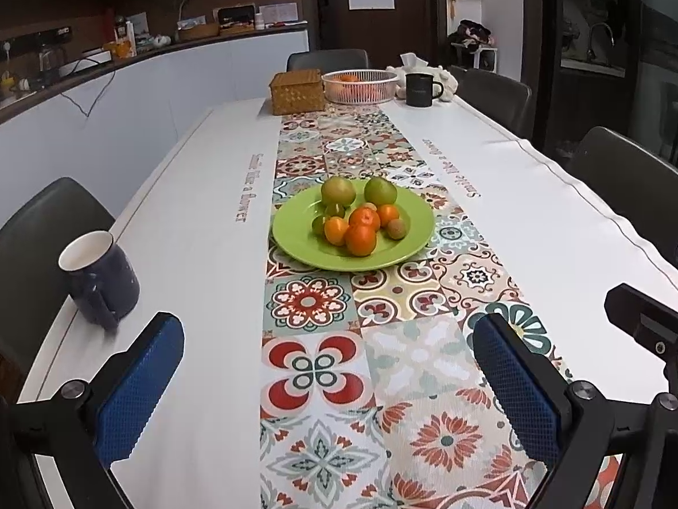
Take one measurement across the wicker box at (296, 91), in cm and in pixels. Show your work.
Real size ≈ 15.3 cm
Endpoints: (271, 94), (323, 88)
Apparent size = √((323 - 271)² + (94 - 88)²) = 52 px
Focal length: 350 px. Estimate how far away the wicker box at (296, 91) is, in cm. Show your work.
Depth = focal length · real size / apparent size = 350 · 15.3 / 52 = 103.0 cm
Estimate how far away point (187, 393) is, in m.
0.282
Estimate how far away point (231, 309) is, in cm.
37.6
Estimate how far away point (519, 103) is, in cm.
82.1
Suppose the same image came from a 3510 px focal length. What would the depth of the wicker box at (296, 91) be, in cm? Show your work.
Depth = focal length · real size / apparent size = 3510 · 15.3 / 52 = 1032.8 cm
